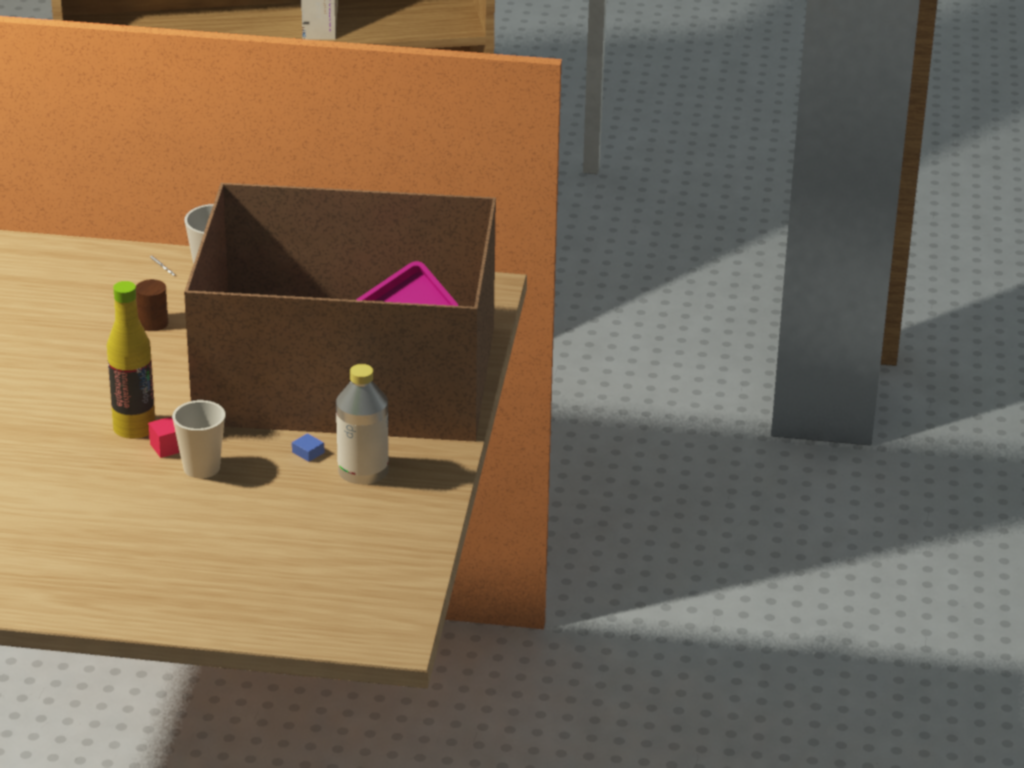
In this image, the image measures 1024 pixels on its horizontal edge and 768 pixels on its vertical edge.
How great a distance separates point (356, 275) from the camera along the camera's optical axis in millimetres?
4087

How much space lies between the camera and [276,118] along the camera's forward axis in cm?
449.0

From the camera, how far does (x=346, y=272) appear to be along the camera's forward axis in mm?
4086

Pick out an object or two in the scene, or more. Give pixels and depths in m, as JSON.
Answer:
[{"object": "cube", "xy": [163, 437], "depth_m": 3.813}, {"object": "cup", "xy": [200, 437], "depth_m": 3.742}]

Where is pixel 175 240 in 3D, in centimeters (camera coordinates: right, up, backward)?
(-56.3, 24.0, -464.7)

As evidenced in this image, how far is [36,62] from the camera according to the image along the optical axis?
4.49 meters

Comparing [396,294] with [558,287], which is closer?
[396,294]

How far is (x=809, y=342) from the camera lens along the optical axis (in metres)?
5.38

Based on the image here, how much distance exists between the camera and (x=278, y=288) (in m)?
4.11

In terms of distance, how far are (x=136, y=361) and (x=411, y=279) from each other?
0.44 meters

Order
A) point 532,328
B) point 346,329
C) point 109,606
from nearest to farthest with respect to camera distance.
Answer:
point 109,606 → point 346,329 → point 532,328

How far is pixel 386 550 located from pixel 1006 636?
1726mm

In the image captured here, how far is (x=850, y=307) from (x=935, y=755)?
978mm

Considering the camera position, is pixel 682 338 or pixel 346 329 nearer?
pixel 346 329

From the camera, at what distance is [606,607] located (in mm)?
5058

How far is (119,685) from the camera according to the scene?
191.15 inches

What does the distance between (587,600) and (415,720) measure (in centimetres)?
45.5

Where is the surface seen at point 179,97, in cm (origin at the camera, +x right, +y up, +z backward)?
(-53.8, 46.4, -449.3)
